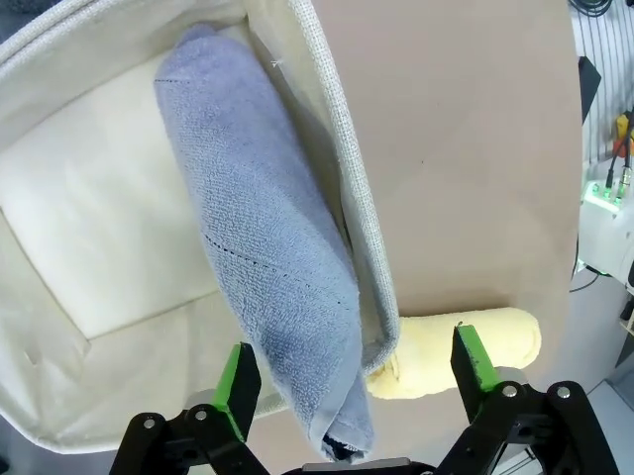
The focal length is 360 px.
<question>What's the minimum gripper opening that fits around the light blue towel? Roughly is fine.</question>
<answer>Approximately 0.07 metres.</answer>
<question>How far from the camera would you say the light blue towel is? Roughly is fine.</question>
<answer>0.16 metres, roughly.</answer>
